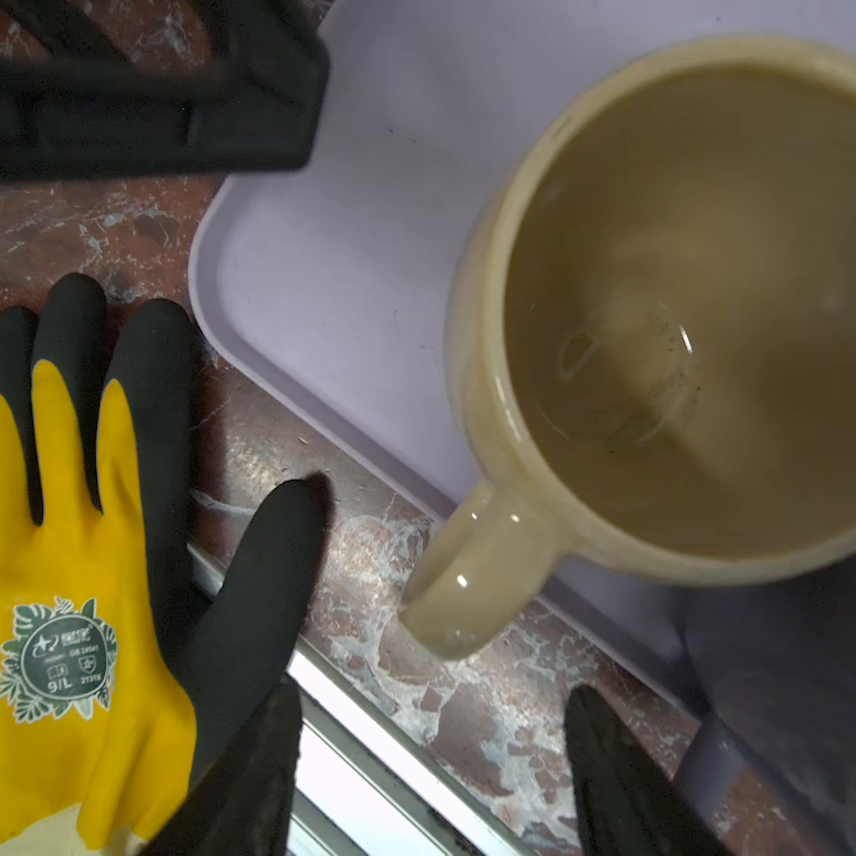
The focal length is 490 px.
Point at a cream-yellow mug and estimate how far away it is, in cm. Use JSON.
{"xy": [675, 301], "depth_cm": 15.5}
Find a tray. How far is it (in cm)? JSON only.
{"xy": [327, 247], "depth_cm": 17.9}
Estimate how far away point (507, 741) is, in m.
0.177
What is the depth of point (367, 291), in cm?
17.8
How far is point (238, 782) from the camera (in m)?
0.068
